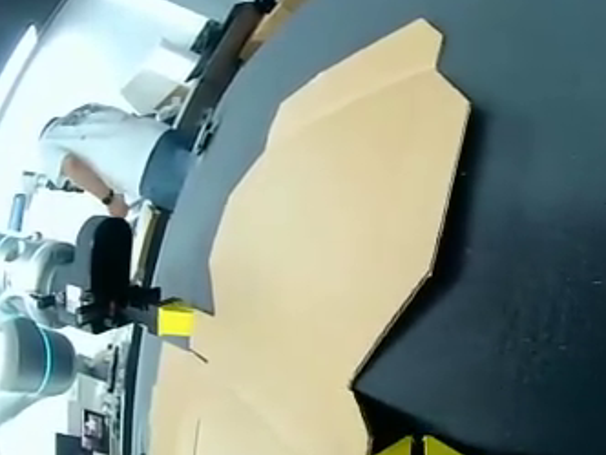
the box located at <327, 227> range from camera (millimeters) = 182
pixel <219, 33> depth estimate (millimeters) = 2218
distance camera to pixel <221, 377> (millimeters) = 252
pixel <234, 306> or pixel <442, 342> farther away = pixel <234, 306>
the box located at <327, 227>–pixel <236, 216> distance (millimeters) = 160
